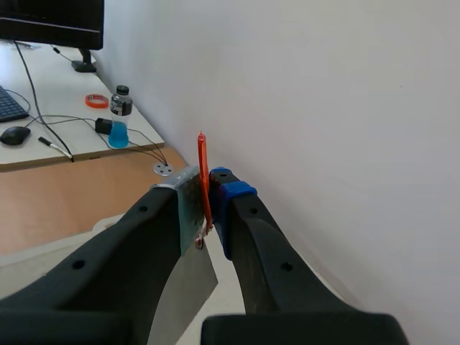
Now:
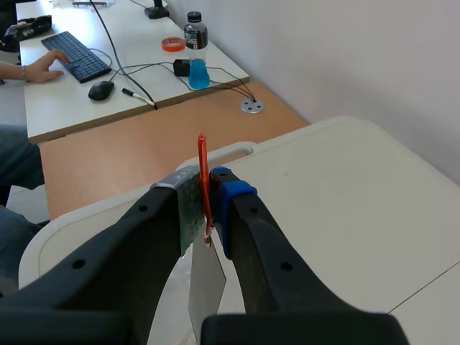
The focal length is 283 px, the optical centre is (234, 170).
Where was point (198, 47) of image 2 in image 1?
[122, 114]
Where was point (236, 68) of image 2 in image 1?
[153, 133]
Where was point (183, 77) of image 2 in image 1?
[103, 135]
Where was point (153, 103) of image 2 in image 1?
[70, 155]
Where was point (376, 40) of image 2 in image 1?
[258, 140]
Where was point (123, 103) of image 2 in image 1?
[39, 151]
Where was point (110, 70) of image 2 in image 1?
[27, 115]
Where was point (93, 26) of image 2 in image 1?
[13, 65]
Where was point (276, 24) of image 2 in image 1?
[190, 108]
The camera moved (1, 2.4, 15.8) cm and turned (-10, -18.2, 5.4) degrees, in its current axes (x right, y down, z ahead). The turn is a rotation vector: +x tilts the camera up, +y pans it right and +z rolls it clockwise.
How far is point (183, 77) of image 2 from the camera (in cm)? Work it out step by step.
Match in image 1: (103, 135)
Lens distortion: small
Corrected for the turn = (103, 135) rotated by (10, 18.2, -5.4) degrees = (194, 96)
Shift in y = 96 - 77 = 19 px
Pixels from centre = 96 - 170 = -74 px
Depth = (focal length × move down - pixels from centre × move ahead) / shift = (283 × 2.4 - (-74) × 15.8) / 19 = (679.2 - (-1169.2)) / 19 = 1848.4 / 19 = 97.3 cm
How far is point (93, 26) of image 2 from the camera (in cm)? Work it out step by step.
Match in image 1: (13, 65)
Lens distortion: too large to triangulate
Depth by eye ≈ 122.8 cm
